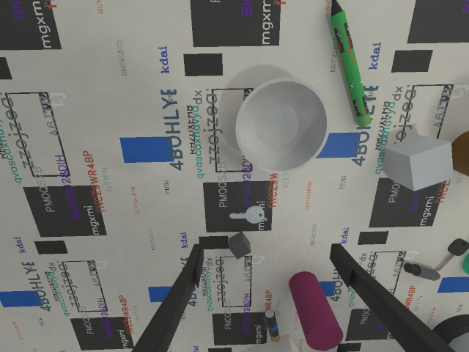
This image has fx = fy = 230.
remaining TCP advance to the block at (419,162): 2.9in
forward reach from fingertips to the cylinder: 2.2in
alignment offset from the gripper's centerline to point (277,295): 1.5in right, then 6.3in down
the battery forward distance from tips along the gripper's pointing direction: 4.0in
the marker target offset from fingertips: 3.3in right, then 5.2in up, then 3.9in forward
